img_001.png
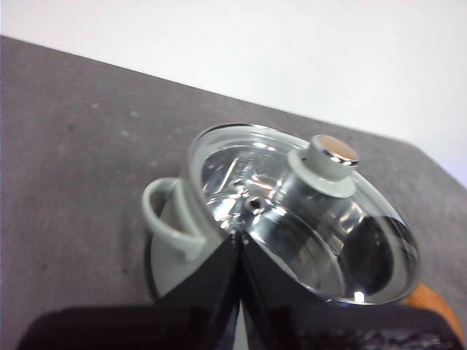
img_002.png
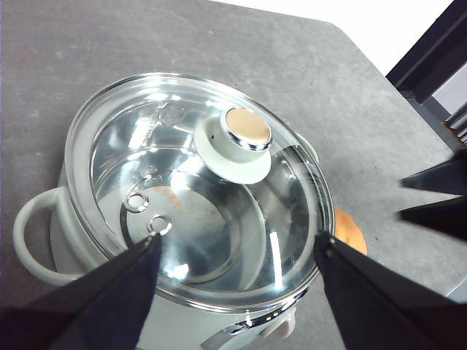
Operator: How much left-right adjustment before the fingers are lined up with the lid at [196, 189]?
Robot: left by 5.4 cm
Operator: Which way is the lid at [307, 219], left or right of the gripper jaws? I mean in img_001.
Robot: right
